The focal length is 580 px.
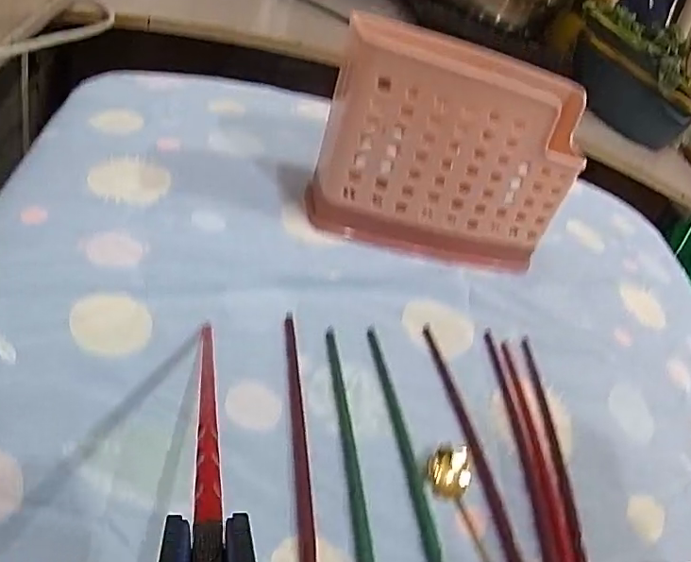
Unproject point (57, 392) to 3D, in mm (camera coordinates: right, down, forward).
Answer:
(-139, 52, 253)

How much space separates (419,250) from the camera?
430 mm

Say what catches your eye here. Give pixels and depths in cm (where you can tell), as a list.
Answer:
- gold spoon [449, 471]: 28.5 cm
- pink perforated utensil basket [449, 164]: 38.9 cm
- red chopstick [207, 448]

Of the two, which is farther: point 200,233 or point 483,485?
point 200,233

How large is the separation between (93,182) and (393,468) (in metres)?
0.28

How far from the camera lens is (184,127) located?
18.67 inches

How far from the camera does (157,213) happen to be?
0.38 m

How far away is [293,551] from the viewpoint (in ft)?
0.77

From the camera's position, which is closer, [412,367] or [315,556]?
[315,556]

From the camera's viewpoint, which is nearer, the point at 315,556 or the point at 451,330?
the point at 315,556

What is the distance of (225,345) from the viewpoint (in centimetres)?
30.9

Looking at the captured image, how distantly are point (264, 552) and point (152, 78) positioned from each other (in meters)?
0.47

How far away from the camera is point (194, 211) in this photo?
39.1 centimetres

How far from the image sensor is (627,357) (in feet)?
1.40

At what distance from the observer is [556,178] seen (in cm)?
40.5

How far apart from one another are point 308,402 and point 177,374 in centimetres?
7.0

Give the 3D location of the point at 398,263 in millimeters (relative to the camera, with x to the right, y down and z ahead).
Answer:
(38, -13, 413)

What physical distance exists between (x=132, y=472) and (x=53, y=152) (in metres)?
0.28
